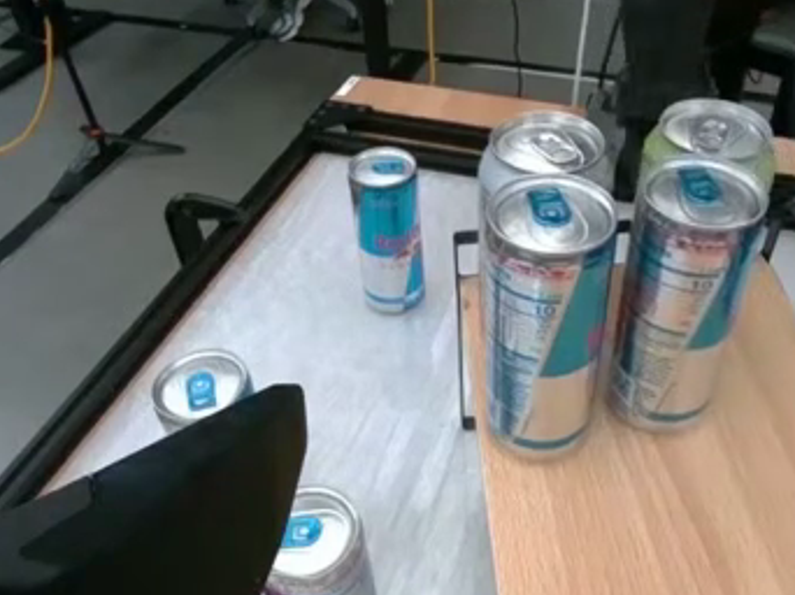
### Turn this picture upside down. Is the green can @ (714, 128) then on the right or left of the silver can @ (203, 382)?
Left.

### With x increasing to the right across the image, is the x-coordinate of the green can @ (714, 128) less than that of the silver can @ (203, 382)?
No.

